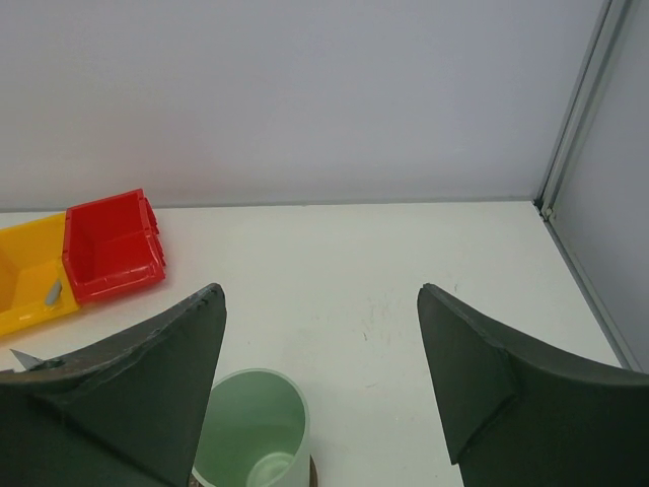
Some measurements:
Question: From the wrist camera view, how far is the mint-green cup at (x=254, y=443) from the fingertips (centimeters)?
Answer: 27 centimeters

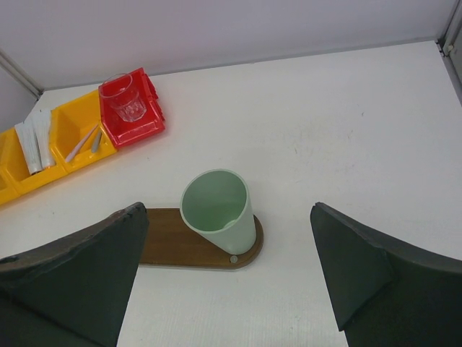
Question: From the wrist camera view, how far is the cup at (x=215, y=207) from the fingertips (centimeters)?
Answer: 26 centimeters

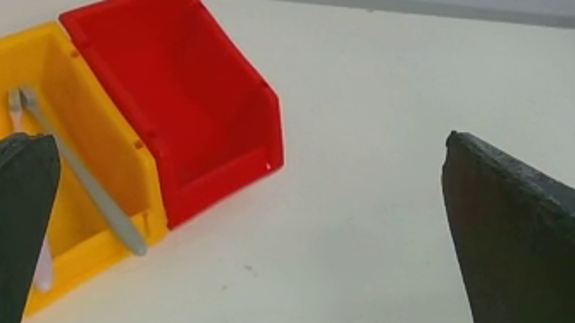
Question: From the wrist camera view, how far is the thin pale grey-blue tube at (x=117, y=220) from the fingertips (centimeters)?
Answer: 34 centimeters

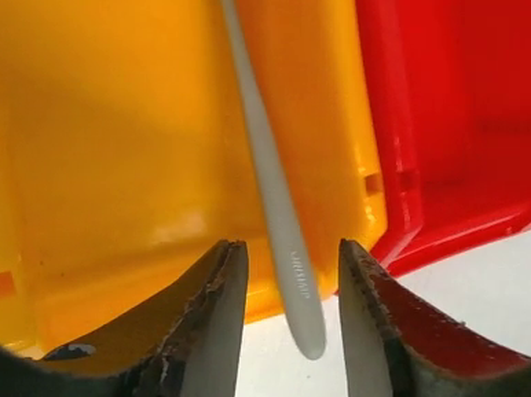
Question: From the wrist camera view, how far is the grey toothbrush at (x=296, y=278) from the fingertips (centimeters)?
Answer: 5 centimeters

